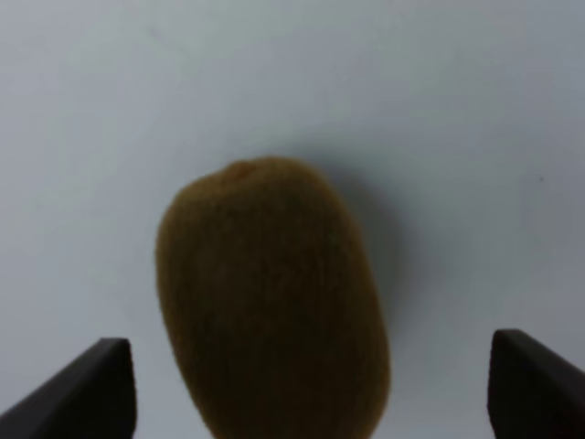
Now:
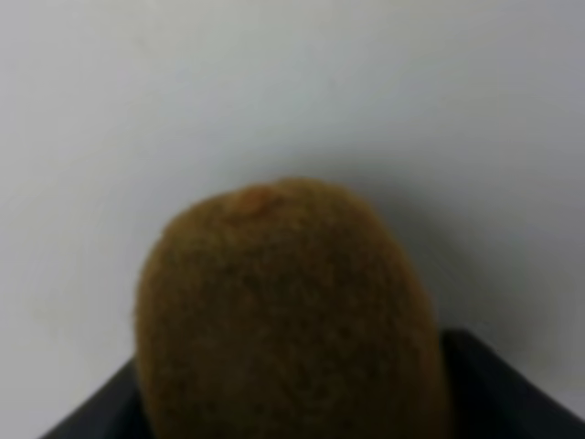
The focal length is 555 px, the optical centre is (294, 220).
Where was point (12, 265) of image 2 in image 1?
[69, 239]
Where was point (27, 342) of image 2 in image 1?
[78, 303]
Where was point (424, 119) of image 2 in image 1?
[380, 115]
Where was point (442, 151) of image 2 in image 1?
[394, 138]
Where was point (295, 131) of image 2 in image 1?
[286, 126]
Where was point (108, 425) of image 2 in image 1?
on the gripper
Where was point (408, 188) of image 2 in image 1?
[371, 167]
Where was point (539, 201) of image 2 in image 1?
[467, 173]
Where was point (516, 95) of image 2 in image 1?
[444, 95]
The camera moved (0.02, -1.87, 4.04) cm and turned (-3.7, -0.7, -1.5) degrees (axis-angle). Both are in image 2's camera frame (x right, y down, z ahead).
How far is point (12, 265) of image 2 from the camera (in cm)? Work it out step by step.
In image 1: (69, 239)
Lens distortion: small
With the camera's turn undone = (69, 239) rotated by (3.7, 0.7, 1.5) degrees = (77, 197)
Shift in y = 197 − 265 = -68 px
Pixels from centre = 197 − 220 = -23 px
Depth = (focal length × move down − pixels from centre × move ahead) / shift = (555 × (-1.87) − (-23) × 4.04) / (-68) = (-1037.85 − (-92.92)) / (-68) = -944.93 / (-68) = 13.9 cm
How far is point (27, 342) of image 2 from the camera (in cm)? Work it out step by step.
In image 1: (78, 303)
Lens distortion: small
With the camera's turn undone = (78, 303) rotated by (3.7, 0.7, 1.5) degrees = (86, 261)
Shift in y = 261 − 342 = -81 px
Pixels from centre = 261 − 220 = 41 px
Depth = (focal length × move down − pixels from centre × move ahead) / shift = (555 × (-1.87) − 41 × 4.04) / (-81) = (-1037.85 − 165.64) / (-81) = -1203.49 / (-81) = 14.9 cm
